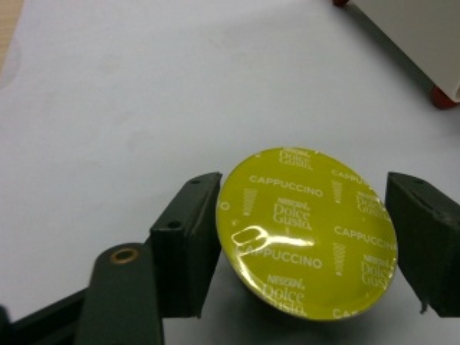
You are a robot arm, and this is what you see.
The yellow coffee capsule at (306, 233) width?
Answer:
4.9 centimeters
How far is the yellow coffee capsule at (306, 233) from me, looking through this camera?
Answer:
8.0 centimeters
